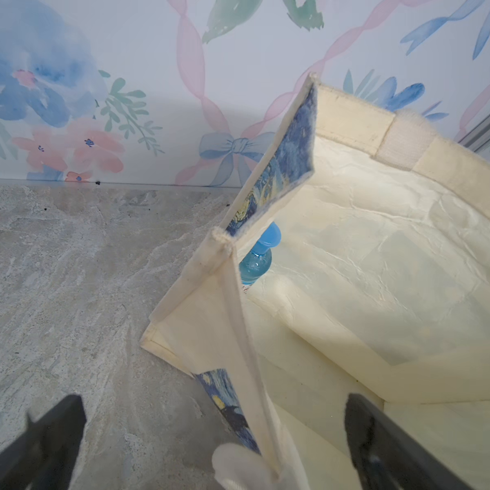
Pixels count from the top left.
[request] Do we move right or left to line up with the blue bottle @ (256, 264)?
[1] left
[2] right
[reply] 2
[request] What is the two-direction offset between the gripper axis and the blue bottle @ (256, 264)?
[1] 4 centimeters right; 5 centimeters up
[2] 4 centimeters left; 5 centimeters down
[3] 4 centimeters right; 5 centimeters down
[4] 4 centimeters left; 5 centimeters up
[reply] 3
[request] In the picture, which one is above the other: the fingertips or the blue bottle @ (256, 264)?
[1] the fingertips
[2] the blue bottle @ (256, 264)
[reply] 2
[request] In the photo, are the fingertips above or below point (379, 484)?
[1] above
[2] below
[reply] 1
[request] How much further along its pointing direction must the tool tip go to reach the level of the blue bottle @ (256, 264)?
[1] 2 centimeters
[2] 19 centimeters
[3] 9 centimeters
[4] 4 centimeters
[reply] 2
